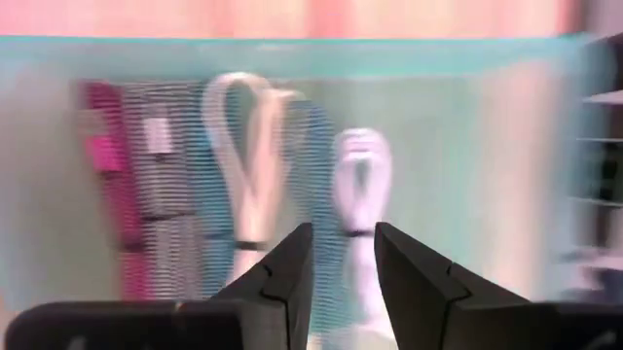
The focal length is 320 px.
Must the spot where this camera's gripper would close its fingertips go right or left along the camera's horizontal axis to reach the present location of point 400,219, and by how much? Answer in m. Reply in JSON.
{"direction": "right", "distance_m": 0.040}

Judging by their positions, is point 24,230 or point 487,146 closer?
point 24,230

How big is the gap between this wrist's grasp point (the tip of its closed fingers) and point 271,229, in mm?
64

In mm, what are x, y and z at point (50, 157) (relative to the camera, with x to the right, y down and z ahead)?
(-117, -9, 138)

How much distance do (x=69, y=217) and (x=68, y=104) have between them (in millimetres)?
51

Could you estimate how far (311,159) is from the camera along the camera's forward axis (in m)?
0.161

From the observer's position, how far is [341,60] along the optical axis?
6.10 inches

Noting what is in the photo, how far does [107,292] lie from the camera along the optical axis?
0.500ft

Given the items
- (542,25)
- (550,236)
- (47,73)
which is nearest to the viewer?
(47,73)

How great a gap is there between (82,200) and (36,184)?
1.9cm

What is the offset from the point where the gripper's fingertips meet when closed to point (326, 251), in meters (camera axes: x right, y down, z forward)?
(-0.003, 0.021, 0.064)

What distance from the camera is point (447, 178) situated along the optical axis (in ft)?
0.600

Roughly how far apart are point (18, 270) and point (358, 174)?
16.6 centimetres

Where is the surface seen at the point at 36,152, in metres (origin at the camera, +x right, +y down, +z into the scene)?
(-0.122, -0.012, 0.137)

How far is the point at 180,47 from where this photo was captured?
139 millimetres

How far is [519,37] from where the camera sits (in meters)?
0.171

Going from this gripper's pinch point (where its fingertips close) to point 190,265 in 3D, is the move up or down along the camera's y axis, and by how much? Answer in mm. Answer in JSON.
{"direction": "down", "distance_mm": 25}

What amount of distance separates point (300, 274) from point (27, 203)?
0.464ft

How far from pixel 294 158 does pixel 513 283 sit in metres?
0.172

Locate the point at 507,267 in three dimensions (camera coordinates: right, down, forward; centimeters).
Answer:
(12.8, 5.9, 20.7)

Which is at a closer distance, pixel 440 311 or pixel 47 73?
pixel 440 311

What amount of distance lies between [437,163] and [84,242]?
0.185m

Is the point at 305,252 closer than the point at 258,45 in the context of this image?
Yes

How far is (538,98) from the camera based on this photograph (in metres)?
0.183

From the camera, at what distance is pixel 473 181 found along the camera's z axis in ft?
0.615

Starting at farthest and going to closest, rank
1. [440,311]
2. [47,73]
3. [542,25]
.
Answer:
1. [542,25]
2. [47,73]
3. [440,311]

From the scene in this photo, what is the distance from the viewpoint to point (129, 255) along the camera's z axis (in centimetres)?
15.1
